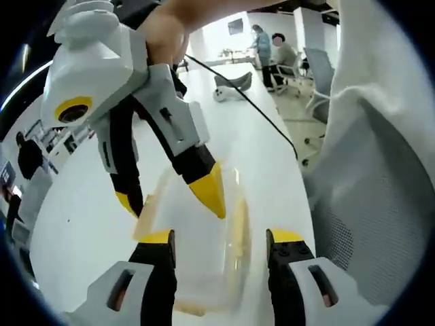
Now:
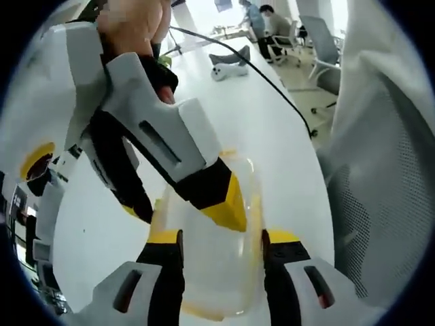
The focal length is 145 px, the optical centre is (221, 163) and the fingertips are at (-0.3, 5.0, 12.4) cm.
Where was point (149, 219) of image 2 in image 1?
[139, 213]
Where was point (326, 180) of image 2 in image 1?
[310, 200]
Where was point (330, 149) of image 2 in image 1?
[315, 170]
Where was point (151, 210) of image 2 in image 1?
[142, 204]
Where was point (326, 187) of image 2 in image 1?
[309, 205]
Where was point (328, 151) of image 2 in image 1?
[313, 172]
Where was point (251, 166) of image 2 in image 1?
[237, 175]
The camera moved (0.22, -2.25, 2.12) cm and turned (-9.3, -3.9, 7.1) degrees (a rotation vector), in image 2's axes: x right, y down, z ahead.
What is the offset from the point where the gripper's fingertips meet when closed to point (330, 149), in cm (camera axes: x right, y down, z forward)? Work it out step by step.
Match in image 1: (315, 170)
Lens distortion: too large to triangulate
Depth ≈ 17.9 cm
Right of the camera ≈ 17.2 cm
Down from the camera ≈ -2.2 cm
From the fingertips = (right, down, depth) - fingertips = (17.2, -2.2, 17.9) - (-0.3, 5.0, 12.4) = (17.5, -7.2, 5.5) cm
Is that point where the fingertips would close? no
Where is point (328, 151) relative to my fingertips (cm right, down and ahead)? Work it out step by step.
Match in image 1: (313, 172)
Lens distortion: too large to triangulate
Depth ≈ 18.4 cm
Right of the camera ≈ 17.2 cm
Down from the camera ≈ -2.0 cm
From the fingertips = (right, down, depth) - fingertips = (17.2, -2.0, 18.4) - (-0.3, 5.0, 12.4) = (17.5, -7.0, 6.0) cm
Is that point where the fingertips would close? no
